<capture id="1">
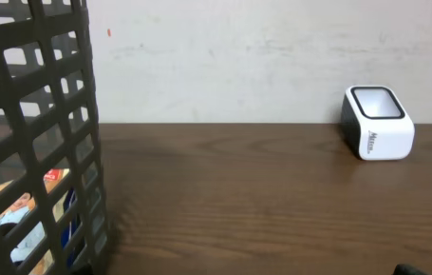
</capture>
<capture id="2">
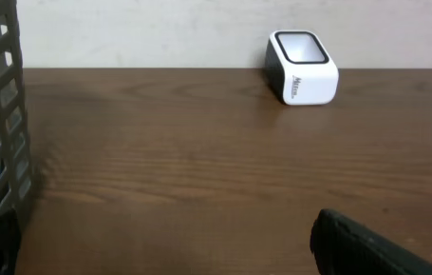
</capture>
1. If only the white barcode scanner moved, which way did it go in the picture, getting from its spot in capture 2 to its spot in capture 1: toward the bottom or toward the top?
Toward the bottom
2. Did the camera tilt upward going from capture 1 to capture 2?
No
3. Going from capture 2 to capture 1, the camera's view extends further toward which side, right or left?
Left
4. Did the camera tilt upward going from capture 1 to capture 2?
No
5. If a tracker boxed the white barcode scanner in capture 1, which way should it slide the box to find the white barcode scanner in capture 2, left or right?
Left
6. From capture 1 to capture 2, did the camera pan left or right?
Right
